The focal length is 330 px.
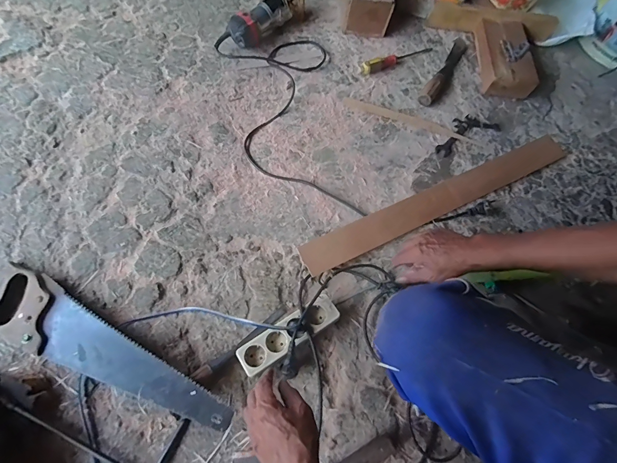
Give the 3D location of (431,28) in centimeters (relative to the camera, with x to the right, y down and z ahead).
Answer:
(37.1, -61.0, 100.4)

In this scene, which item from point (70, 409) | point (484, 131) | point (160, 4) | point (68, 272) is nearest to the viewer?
point (70, 409)

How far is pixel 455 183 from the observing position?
77.8 cm

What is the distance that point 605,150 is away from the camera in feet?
2.880

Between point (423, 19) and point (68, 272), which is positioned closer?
point (68, 272)

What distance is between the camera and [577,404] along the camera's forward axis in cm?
30.9

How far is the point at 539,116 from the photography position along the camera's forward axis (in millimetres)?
907

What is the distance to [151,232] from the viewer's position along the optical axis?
711mm

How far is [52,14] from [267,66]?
60.8 centimetres

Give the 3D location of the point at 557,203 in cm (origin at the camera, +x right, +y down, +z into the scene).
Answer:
(60.2, -6.7, 80.7)

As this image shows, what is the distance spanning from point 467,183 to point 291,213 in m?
0.421

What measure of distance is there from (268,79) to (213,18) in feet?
0.866

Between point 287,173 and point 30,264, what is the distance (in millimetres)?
556

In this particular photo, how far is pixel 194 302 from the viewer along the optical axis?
666 mm

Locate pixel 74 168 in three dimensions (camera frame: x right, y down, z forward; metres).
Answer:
(-0.528, -0.143, 0.755)

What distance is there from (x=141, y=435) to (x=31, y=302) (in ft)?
1.026

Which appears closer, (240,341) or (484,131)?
(240,341)

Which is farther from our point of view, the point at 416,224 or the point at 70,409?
the point at 416,224

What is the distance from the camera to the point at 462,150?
83.2 centimetres

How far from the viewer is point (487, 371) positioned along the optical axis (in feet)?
1.038

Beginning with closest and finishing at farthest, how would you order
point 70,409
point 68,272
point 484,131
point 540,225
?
point 70,409 < point 68,272 < point 540,225 < point 484,131

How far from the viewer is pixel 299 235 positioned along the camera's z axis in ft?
2.413

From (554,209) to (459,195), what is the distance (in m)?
0.237
